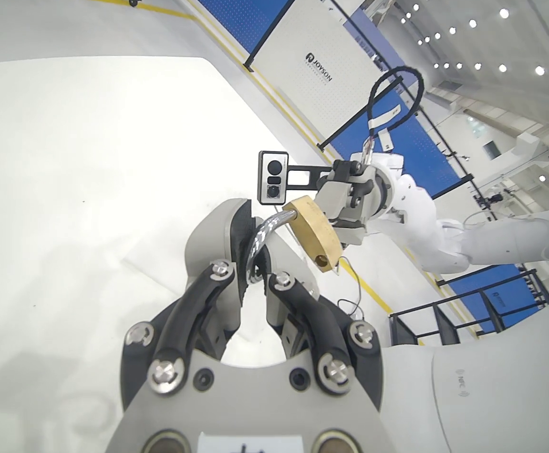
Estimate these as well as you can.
[request] the depth at the point at 120,190? Reply in plain English.
[reply] 0.275 m from the camera.
[request] the depth at the point at 462,149? Reply in plain English.
[reply] 4.789 m from the camera.
[request] the depth at the point at 114,405? Reply in plain English.
[reply] 0.185 m from the camera.
[request] the depth at the point at 49,252? Reply in plain English.
[reply] 0.196 m from the camera.
[request] the depth at the point at 350,140? Reply in plain English.
[reply] 2.995 m from the camera.
